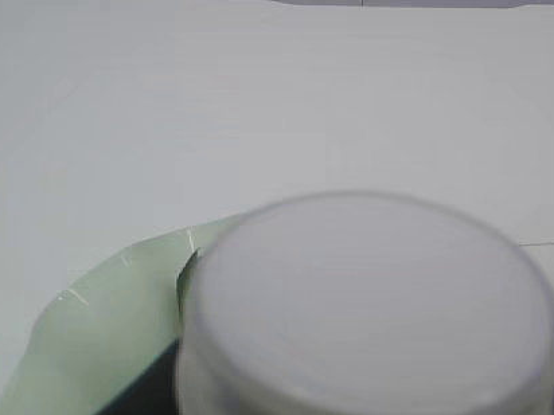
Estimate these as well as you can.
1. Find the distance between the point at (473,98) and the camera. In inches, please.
26.2
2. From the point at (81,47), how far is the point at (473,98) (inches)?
17.0
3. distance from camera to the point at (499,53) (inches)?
31.2
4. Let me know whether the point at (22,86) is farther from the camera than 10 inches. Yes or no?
Yes.
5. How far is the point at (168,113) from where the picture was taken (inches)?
24.1
